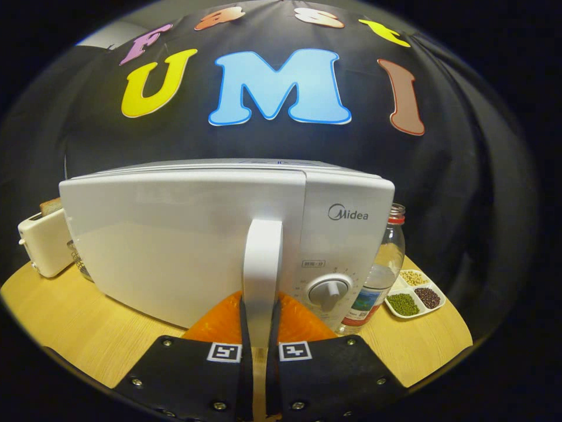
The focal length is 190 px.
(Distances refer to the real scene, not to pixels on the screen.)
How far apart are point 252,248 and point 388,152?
48.3 centimetres

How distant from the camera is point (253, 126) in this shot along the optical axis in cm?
43.4

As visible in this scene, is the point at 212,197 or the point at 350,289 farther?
the point at 350,289

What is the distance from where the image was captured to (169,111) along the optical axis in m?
0.424

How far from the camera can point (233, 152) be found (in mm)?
458

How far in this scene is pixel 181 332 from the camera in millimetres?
185

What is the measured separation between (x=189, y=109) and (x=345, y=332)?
66.0 centimetres

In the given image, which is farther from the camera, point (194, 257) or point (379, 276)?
point (379, 276)

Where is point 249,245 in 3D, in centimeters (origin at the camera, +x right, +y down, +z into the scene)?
(-1.7, 2.2, 10.3)

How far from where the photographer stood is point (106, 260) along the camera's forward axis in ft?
0.458

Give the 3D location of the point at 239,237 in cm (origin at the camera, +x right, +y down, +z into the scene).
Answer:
(-2.7, 2.0, 12.0)

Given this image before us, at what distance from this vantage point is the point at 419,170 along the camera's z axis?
42.6 centimetres

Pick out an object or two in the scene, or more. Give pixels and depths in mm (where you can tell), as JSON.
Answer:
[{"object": "microwave", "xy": [225, 246], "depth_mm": 122}, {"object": "black cloth wall", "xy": [466, 193]}]

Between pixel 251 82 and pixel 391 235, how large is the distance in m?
0.503

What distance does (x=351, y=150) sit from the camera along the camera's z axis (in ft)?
1.423

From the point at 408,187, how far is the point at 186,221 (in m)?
0.541

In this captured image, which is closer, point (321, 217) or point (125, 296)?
point (321, 217)

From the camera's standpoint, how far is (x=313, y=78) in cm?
37.6
